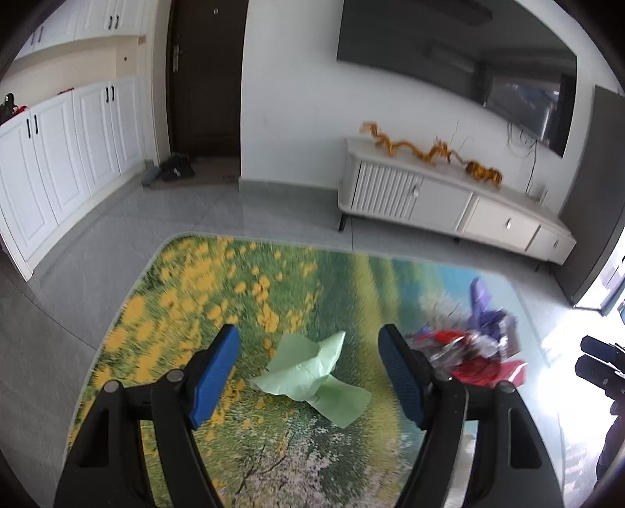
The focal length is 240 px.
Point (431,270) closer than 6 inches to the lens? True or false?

false

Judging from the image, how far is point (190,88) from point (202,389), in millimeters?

roughly 2232 millimeters

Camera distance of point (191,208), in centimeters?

roughly 122.7 centimeters

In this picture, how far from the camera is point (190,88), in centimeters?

roughly 142.1 centimeters

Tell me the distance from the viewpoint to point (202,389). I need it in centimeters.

roughly 6.8 centimeters

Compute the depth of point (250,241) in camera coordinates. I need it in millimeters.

roughly 324 millimeters

